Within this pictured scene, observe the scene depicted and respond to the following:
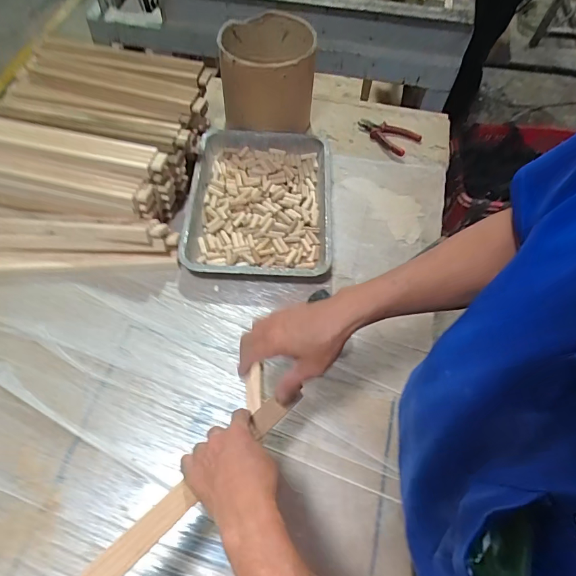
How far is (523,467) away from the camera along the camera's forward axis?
9.65 inches

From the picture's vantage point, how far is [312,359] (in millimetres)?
453

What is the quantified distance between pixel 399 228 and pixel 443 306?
42.2 centimetres

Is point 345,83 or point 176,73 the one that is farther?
point 345,83

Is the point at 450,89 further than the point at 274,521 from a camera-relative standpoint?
Yes

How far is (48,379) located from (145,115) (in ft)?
1.783

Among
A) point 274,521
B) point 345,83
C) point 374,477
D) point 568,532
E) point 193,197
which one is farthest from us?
point 345,83

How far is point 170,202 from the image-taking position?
32.03 inches

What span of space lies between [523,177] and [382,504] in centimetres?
47.8

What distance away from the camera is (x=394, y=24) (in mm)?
1210

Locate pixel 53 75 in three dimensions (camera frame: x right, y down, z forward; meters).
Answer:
(-0.504, -0.453, 0.824)

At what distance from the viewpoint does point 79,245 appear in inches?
28.40

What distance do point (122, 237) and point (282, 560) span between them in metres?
0.593

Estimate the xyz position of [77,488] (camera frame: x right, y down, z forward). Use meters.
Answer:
(-0.323, 0.307, 0.556)

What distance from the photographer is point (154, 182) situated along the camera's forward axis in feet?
2.434

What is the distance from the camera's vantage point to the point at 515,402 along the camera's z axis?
265 mm

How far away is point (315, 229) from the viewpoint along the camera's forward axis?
31.98 inches

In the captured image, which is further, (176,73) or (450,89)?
(450,89)

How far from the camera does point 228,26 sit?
0.867m

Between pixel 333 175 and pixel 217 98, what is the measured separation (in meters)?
0.411

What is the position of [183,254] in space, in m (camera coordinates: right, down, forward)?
(-0.199, -0.061, 0.720)

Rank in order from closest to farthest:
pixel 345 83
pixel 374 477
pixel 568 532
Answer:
pixel 568 532
pixel 374 477
pixel 345 83

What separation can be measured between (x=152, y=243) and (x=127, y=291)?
11.0cm
